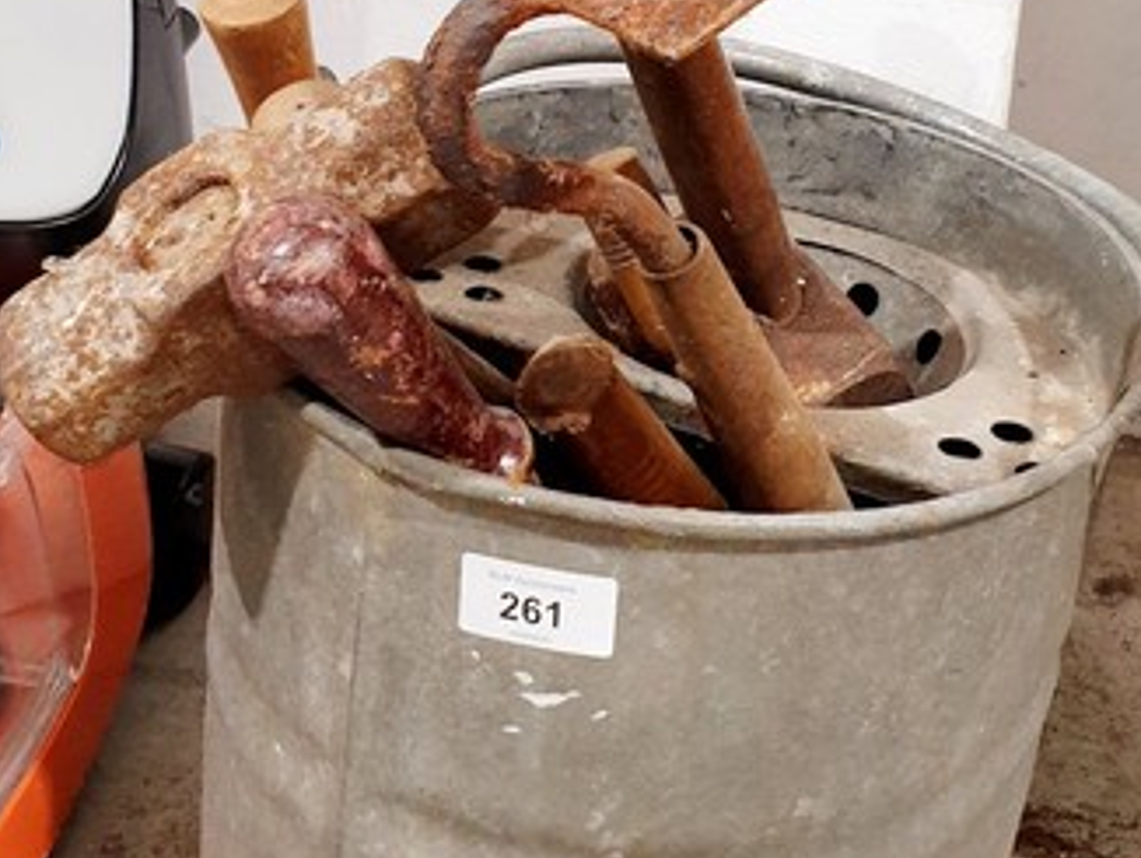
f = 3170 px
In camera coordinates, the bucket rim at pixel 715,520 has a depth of 102.0 cm.
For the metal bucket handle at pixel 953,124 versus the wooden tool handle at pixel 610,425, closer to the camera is the wooden tool handle.
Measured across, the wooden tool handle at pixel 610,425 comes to 3.1 cm.
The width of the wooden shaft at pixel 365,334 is 4.3 cm.
